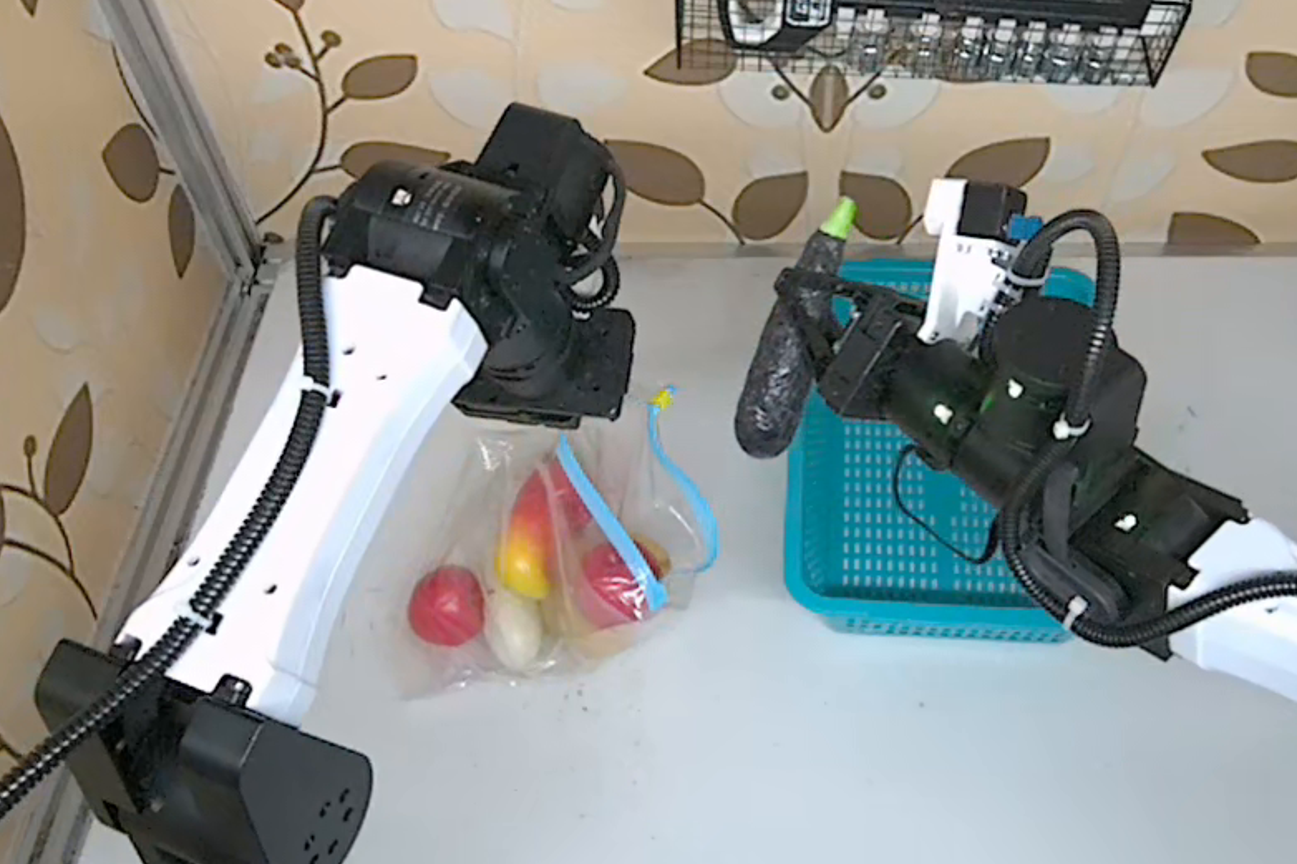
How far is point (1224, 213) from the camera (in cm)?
123.2
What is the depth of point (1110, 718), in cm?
91.2
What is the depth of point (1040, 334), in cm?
57.0
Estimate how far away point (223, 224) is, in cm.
121.2
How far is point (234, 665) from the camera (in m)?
0.445
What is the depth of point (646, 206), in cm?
122.0
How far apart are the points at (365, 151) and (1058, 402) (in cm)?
83.2
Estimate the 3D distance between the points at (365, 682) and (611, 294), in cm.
42.9
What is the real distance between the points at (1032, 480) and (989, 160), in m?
0.659
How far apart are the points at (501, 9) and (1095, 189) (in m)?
0.587
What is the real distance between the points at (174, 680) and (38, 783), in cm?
5.2
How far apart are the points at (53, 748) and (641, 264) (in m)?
0.846
